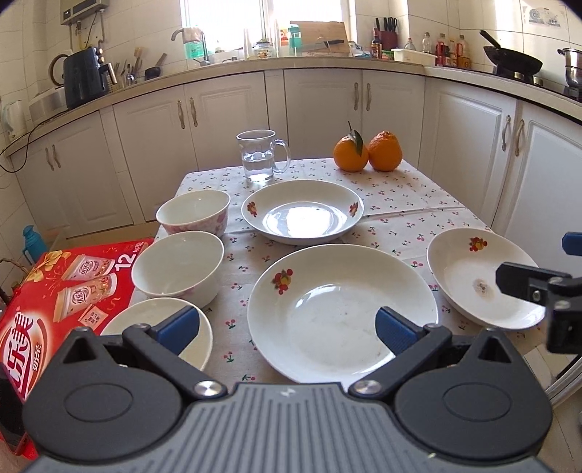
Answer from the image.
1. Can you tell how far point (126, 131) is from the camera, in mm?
1058 mm
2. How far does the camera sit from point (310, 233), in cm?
38.6 cm
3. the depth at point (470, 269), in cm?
29.8 cm
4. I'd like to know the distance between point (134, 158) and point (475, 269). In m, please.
1.403 m
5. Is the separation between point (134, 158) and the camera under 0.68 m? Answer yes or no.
no
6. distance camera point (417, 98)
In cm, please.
116.0 cm
